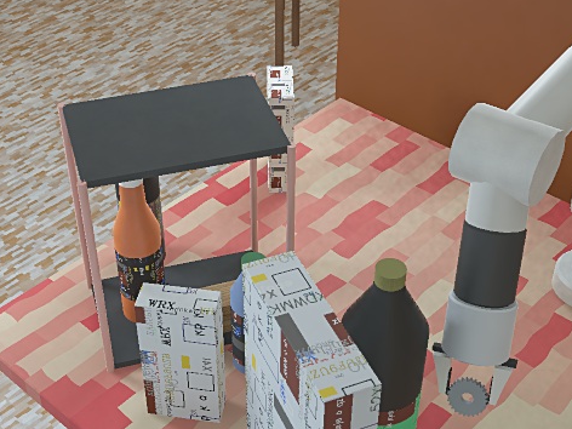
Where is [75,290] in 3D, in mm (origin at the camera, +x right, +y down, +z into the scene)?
(-293, 106, 1360)

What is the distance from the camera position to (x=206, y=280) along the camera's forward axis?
4.473 feet

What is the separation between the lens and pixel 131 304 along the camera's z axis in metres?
1.28

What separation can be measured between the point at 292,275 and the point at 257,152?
20.7cm

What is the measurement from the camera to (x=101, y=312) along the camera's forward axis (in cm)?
117.3

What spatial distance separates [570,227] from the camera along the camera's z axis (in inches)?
58.13

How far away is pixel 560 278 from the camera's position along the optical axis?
1.34 metres

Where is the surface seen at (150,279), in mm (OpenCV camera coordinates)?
(-173, 83, 1253)

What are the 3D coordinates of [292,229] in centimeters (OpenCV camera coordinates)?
(0.8, 1.8, 118.7)

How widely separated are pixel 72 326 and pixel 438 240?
0.54m

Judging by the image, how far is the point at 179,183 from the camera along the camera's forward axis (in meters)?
2.83

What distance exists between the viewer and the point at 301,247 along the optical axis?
1.44 meters

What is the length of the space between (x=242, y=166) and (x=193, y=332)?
0.55 meters

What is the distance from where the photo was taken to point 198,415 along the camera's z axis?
1.18 meters

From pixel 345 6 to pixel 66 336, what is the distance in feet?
2.40

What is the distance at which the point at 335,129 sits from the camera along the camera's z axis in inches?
66.07
